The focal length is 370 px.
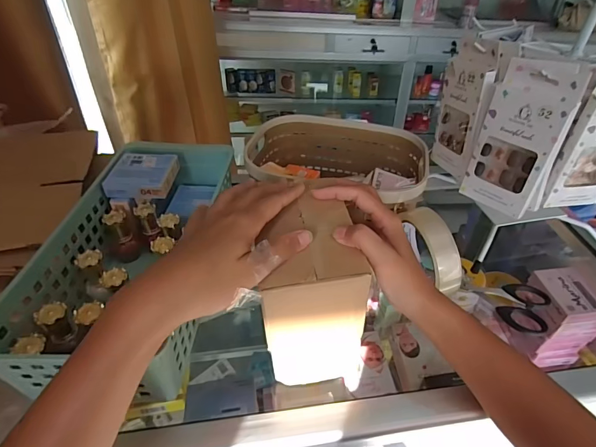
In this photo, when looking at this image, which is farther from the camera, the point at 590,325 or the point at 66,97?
the point at 66,97

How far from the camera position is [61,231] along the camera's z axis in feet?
1.181

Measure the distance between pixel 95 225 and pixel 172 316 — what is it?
0.238 meters

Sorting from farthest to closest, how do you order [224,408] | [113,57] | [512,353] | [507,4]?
[507,4] → [113,57] → [224,408] → [512,353]

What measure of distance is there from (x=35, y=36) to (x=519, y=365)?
27.52 inches

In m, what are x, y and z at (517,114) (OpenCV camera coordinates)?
(0.203, -0.101, 0.327)

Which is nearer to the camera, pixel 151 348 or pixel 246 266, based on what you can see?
pixel 151 348

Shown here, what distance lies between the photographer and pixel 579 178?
1.186 feet

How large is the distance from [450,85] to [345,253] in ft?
0.804

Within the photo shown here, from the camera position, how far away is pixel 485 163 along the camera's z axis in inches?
14.62

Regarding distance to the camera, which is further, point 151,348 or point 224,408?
point 224,408

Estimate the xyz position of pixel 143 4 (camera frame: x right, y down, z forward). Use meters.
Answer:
(-0.378, -0.542, 0.946)

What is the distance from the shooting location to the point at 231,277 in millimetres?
241

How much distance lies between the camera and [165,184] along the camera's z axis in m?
0.421

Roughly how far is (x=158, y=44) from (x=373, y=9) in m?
1.113

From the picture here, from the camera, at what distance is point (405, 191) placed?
0.383m

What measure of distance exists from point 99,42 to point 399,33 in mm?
1218

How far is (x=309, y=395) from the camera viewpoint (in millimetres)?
505

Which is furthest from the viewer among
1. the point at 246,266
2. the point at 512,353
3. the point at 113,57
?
the point at 113,57

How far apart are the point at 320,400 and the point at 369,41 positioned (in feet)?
4.922

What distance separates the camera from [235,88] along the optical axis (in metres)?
1.740

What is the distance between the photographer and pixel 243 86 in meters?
1.725

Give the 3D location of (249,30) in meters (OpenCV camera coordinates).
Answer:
(-0.213, -0.858, 1.668)
